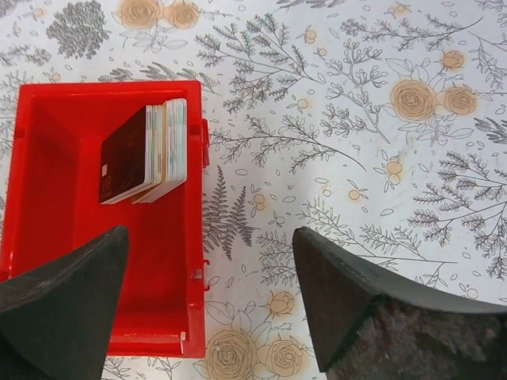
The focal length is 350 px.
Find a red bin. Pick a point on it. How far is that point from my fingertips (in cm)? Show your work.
Where the fingertips would meet: pixel (210, 235), depth ≈ 14.9 cm
Red bin: pixel (61, 205), depth ≈ 26.0 cm
Ahead = object depth − fingertip depth = 26.0 − 14.9 = 11.1 cm
Right of the fingertips ≈ -11.3 cm
Down from the fingertips ≈ -0.8 cm
Straight-line distance = √(ahead² + right² + down²) = √(11.1² + (-11.3)² + (-0.8)²) = 15.9 cm
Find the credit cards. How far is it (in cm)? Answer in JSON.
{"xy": [146, 152], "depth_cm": 22.1}
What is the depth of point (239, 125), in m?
0.30
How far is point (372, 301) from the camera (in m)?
0.07
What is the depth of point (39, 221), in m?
0.23
